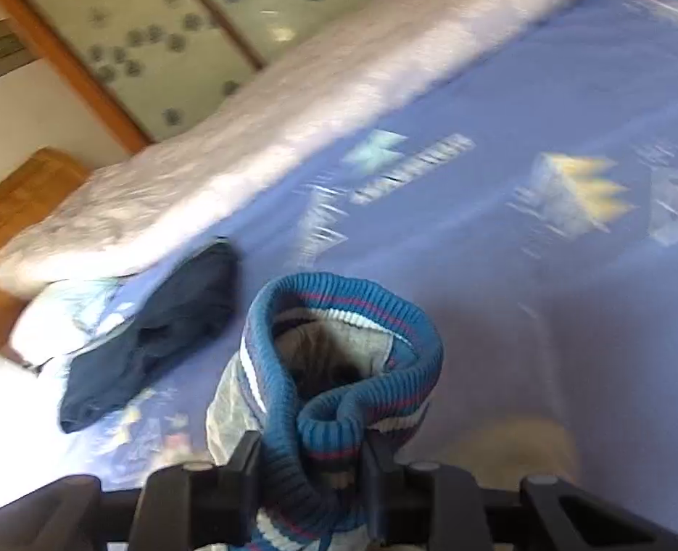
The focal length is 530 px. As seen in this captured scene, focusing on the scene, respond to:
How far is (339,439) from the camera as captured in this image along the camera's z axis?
11.5cm

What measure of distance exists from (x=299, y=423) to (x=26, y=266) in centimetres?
151.0

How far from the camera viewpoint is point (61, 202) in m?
1.75

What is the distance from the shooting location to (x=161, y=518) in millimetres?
72

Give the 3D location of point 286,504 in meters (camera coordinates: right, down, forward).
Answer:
(-0.012, 0.051, 0.114)

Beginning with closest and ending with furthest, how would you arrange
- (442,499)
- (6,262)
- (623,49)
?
(442,499)
(623,49)
(6,262)

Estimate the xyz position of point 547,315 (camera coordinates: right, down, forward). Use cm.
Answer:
(15.0, 2.7, 37.1)

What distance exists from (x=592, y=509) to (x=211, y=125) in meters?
1.68

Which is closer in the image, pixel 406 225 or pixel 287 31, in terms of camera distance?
pixel 406 225

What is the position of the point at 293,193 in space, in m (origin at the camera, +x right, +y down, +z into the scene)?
(-0.076, -0.139, 0.913)

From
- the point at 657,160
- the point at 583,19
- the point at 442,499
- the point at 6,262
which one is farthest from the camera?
the point at 6,262

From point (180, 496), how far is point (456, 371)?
0.33m

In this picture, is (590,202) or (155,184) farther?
(155,184)

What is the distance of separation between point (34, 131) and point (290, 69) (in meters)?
1.20

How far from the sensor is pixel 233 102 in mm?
1661

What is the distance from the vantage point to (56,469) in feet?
2.33

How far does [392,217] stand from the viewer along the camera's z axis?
24.94 inches

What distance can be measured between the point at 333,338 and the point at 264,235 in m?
0.71

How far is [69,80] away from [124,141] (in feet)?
1.36

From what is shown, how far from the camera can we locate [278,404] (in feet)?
0.40

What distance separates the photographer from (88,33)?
2169 millimetres

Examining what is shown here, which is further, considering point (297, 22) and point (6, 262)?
point (297, 22)

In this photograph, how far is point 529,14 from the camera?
0.82 metres
